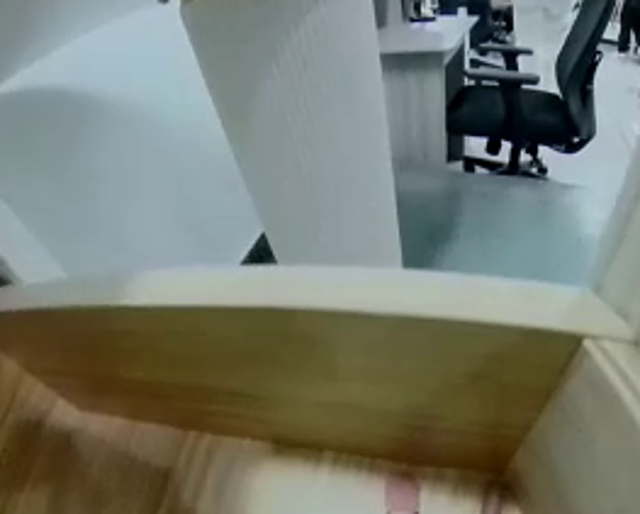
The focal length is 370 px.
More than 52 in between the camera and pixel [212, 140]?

No

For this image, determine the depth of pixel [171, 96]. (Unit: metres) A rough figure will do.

0.88 m, roughly.

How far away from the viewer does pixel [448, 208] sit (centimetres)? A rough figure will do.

I'd say 126 cm.

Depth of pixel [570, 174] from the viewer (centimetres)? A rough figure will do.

Maybe 171 cm.

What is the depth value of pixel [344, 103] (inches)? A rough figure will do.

I'd say 25 in.

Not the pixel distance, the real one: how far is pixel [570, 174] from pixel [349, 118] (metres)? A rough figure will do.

Somewhere around 1.61 m.

